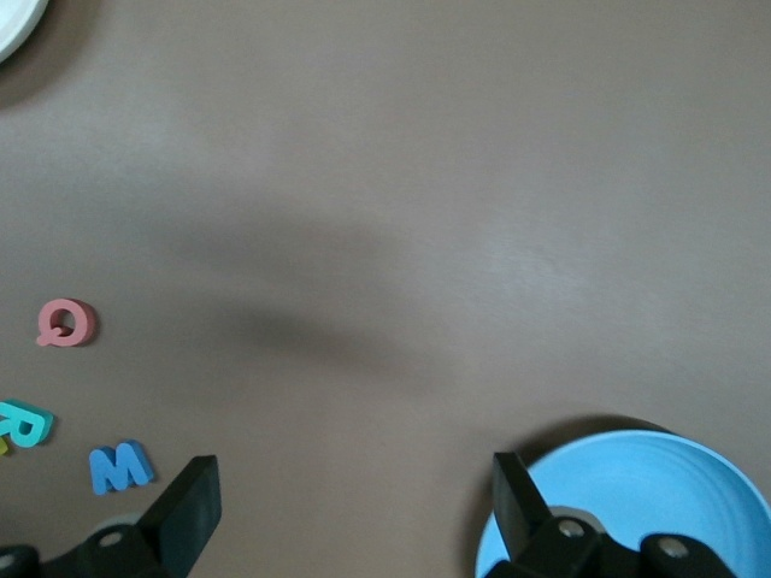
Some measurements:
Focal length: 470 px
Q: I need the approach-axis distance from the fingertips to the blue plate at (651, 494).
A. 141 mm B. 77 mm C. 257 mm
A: A
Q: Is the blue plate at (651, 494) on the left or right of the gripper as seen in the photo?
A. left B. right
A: B
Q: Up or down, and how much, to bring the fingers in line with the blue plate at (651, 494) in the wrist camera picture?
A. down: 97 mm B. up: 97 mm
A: A
